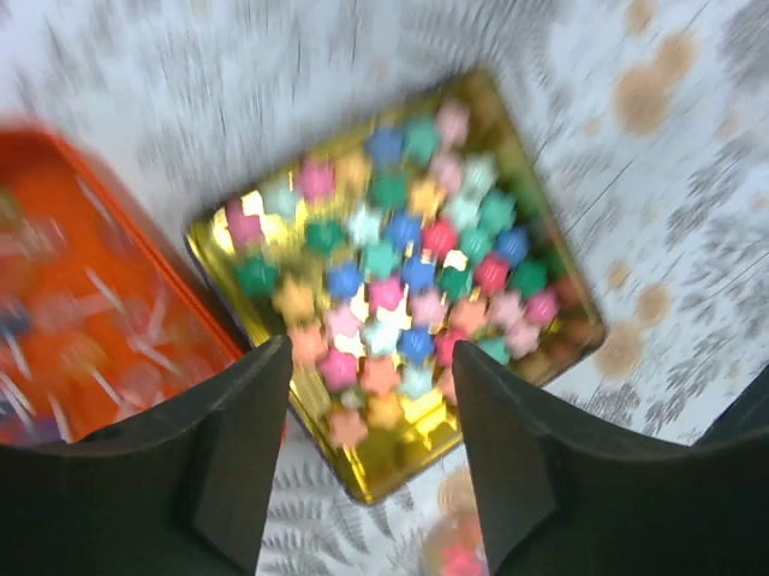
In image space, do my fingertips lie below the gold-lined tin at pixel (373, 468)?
no

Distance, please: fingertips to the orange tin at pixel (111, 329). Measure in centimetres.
17.6 cm

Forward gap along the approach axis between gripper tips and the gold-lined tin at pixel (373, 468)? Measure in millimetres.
15 mm

